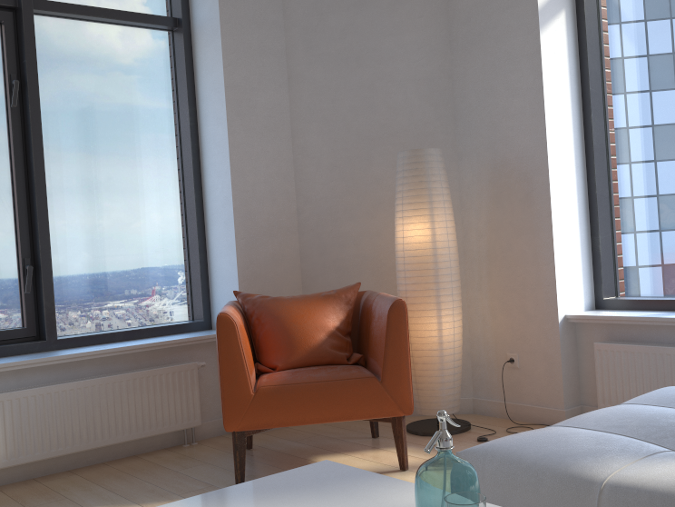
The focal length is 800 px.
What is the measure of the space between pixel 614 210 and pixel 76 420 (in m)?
3.11

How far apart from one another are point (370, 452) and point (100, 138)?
234 cm

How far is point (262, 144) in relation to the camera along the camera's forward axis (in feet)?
15.7

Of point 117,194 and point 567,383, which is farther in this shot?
point 117,194

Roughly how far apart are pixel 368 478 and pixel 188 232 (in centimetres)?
314

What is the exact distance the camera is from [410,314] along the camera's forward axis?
436cm

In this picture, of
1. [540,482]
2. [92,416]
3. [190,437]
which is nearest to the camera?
[540,482]

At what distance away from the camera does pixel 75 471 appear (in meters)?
4.11

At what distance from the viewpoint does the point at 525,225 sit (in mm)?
4440

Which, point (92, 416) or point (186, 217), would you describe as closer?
point (92, 416)

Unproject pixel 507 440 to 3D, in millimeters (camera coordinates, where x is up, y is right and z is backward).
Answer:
(-562, 512, -2420)

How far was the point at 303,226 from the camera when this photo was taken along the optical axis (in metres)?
4.92

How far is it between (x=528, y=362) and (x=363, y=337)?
101 centimetres

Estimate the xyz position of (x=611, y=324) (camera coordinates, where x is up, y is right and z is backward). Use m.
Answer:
(-0.37, 1.44, -4.23)

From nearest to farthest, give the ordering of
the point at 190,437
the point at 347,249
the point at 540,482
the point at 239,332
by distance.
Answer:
the point at 540,482, the point at 239,332, the point at 190,437, the point at 347,249

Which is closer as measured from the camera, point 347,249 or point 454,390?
point 454,390

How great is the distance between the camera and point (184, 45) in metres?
4.87

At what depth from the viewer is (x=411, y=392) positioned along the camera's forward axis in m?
3.67

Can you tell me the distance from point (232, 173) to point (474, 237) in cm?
146

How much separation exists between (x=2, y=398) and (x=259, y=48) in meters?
2.42

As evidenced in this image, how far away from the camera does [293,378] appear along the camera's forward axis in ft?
12.1

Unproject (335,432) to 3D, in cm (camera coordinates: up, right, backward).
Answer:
(-102, -1, -456)

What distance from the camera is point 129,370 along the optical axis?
14.3 feet
